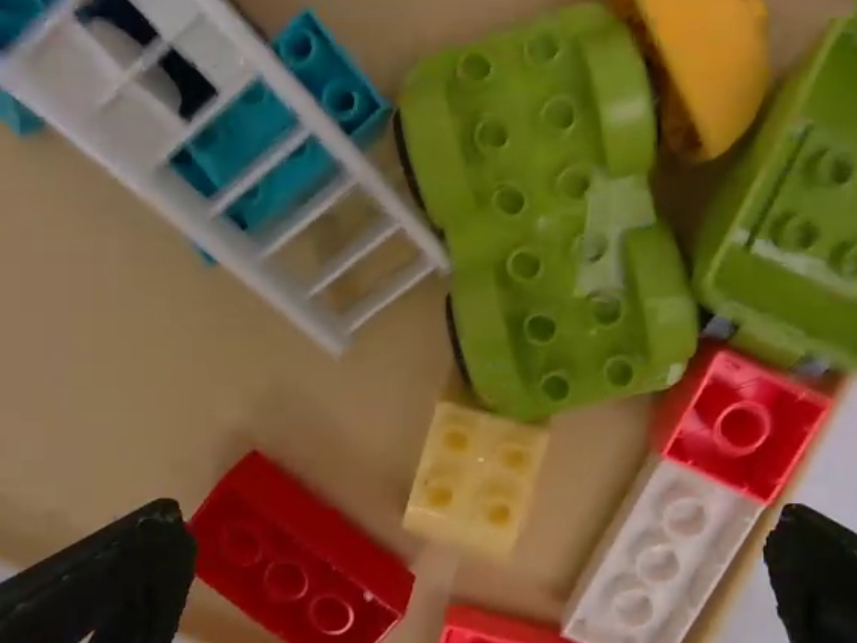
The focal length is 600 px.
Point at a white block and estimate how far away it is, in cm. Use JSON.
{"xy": [641, 567], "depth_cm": 17.4}
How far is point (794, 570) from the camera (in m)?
0.087
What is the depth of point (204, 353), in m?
0.189
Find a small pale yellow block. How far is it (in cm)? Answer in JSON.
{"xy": [477, 476], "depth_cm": 16.7}
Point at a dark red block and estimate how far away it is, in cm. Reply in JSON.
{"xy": [301, 567], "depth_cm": 17.2}
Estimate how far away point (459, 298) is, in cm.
15.3
